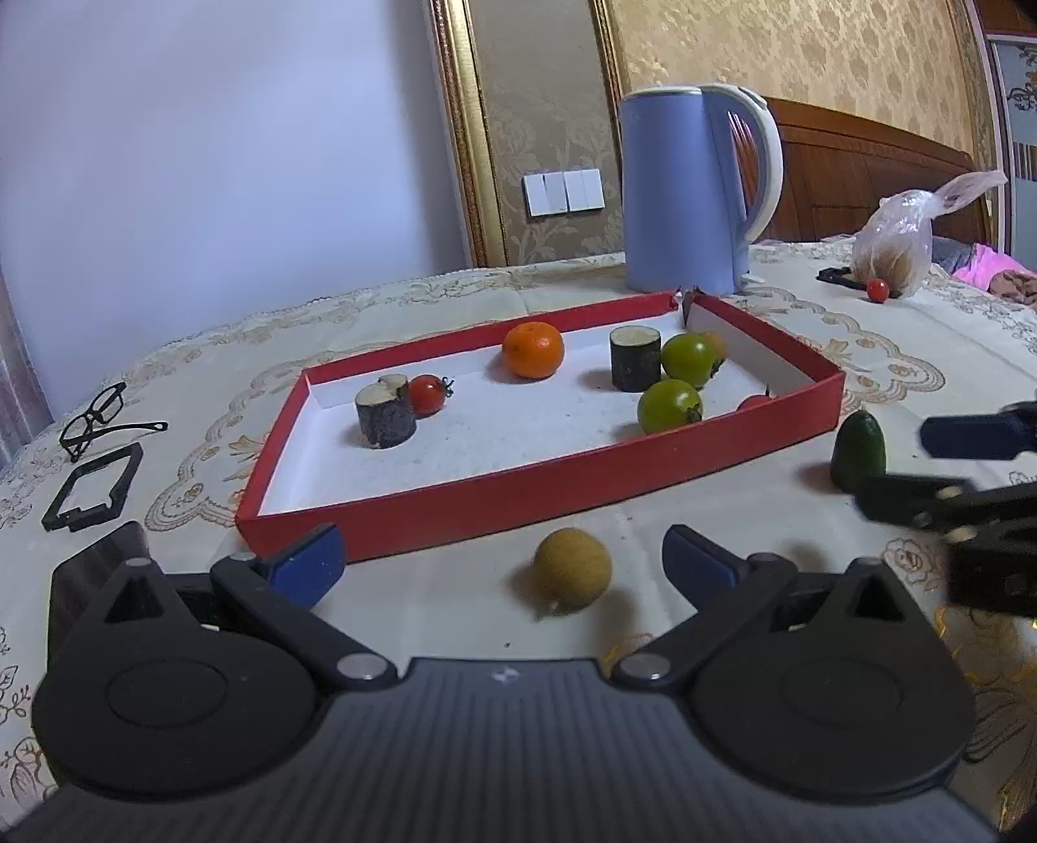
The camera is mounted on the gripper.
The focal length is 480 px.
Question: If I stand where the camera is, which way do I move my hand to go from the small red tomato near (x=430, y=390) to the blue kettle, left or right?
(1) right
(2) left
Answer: (1) right

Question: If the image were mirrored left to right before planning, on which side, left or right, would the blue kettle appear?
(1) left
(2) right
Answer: (1) left

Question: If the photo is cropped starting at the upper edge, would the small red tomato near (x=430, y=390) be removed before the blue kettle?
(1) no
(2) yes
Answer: (1) no

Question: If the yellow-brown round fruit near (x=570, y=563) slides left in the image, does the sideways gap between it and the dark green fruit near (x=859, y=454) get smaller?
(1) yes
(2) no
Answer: (2) no

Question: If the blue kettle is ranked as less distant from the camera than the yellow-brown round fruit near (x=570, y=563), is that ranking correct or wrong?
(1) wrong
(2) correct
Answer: (1) wrong

